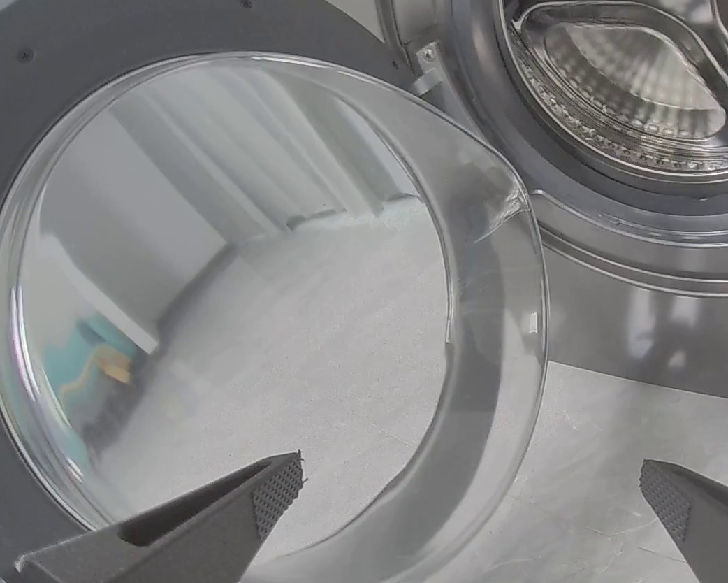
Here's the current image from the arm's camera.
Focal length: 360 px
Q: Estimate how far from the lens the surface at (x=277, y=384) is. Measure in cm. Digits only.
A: 119.1
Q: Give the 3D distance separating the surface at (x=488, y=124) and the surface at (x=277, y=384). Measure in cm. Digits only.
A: 107.4
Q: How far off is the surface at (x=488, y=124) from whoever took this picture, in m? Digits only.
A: 0.296
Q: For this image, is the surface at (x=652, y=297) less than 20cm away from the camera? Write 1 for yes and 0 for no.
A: 0
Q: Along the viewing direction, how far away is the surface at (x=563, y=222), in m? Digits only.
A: 0.322
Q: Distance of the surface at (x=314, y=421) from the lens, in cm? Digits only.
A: 93.5
